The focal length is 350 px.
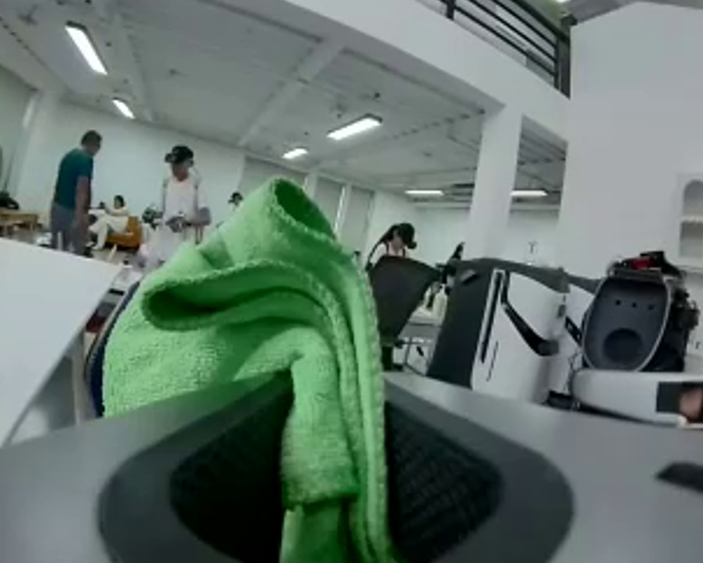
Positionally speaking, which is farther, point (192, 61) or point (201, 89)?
point (201, 89)

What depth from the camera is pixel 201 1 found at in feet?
6.805

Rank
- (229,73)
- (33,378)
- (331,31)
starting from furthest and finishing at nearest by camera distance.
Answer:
(229,73) → (331,31) → (33,378)

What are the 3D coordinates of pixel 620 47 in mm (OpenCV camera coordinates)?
(2701, -2092, 2517)

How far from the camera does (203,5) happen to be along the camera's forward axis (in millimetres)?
2136

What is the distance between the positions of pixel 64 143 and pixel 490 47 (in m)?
6.369

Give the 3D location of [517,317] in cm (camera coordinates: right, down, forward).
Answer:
(98.6, 23.7, 205.8)

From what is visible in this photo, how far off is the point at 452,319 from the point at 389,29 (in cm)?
203.7

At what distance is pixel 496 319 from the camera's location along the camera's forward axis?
7.016 feet

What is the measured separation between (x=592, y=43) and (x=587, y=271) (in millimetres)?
2344

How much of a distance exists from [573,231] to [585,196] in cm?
34.5

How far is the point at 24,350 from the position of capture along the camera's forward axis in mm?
426

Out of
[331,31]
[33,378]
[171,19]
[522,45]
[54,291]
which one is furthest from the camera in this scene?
[522,45]

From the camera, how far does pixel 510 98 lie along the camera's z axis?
264.2 centimetres

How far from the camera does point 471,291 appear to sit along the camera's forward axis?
226.7 centimetres

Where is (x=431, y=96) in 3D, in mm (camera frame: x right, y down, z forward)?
(880, -1893, 3311)

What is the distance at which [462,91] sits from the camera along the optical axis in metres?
2.582

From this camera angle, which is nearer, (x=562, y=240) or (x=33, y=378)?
(x=33, y=378)

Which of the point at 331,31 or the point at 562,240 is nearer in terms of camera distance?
the point at 331,31

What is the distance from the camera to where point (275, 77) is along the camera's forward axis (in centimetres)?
342.2

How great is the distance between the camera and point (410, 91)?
328.6cm

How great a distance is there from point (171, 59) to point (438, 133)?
3.451 m

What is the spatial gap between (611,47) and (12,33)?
7.175m
